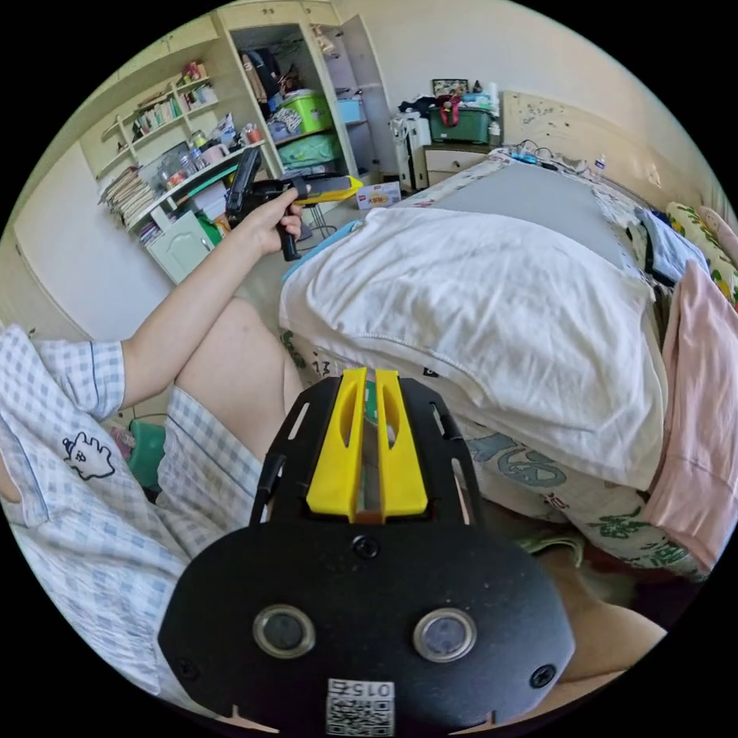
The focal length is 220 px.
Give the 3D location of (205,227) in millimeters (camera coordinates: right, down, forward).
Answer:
(-1816, -1581, 1775)

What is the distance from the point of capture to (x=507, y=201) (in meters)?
0.594

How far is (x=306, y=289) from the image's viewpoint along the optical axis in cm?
44.8

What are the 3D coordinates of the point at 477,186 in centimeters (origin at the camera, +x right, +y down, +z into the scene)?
(47.0, -80.1, 70.7)

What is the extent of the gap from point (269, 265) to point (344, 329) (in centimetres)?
226.2

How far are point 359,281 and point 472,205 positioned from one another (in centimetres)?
55.7

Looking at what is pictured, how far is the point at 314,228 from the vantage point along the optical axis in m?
2.291

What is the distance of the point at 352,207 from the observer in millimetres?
2465

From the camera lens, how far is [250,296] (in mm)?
1863

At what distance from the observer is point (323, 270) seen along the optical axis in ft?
1.537

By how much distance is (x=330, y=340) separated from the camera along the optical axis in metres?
0.416

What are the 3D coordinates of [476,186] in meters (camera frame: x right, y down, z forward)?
(0.462, -0.799, 0.708)

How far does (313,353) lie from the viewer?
465 mm

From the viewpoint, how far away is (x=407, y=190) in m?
2.235
